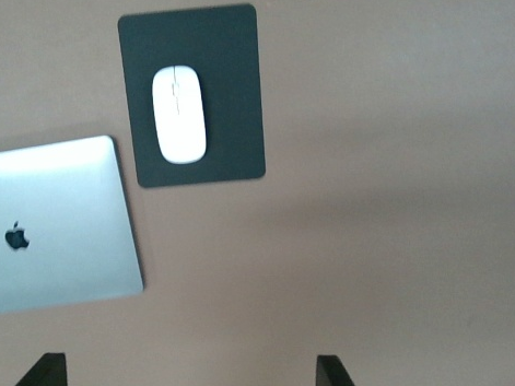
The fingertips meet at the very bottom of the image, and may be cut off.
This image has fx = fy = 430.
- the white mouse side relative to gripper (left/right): left
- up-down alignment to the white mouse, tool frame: up: 15.4 cm
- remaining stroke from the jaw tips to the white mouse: 35.6 cm
